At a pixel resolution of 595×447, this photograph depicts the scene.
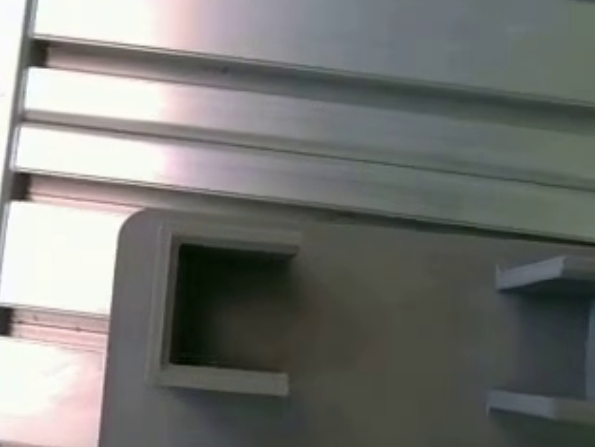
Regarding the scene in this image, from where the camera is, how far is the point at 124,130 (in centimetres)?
22.4

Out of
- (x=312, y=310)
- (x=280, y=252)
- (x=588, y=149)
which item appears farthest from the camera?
(x=588, y=149)

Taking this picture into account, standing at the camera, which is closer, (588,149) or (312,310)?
(312,310)

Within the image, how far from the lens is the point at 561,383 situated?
21.8cm

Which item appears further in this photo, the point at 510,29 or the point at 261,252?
the point at 510,29

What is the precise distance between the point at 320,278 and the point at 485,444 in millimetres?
66

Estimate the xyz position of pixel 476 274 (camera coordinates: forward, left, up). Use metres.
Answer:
(0.221, -0.050, -0.015)

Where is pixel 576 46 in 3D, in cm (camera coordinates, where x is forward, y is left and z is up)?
(24.1, -8.1, 5.1)

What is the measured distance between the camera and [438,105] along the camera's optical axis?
23.5 cm

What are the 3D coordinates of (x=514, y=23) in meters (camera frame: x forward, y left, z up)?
(0.239, -0.063, 0.058)

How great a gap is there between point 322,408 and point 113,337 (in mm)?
62

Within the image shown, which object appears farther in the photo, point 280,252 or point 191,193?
point 191,193

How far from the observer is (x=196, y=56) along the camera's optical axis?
0.227 metres

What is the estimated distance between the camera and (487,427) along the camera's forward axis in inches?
8.44

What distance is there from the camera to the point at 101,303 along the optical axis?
213 millimetres

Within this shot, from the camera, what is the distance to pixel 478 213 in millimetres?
230

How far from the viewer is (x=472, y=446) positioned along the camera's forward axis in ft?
0.699

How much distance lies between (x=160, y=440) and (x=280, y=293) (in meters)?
0.053

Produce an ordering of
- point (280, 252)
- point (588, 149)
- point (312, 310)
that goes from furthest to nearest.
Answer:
point (588, 149)
point (312, 310)
point (280, 252)

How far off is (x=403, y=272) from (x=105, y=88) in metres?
0.102

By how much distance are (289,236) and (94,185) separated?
75 mm

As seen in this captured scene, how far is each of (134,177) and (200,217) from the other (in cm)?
2.4

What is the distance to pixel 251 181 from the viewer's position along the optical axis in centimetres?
22.4
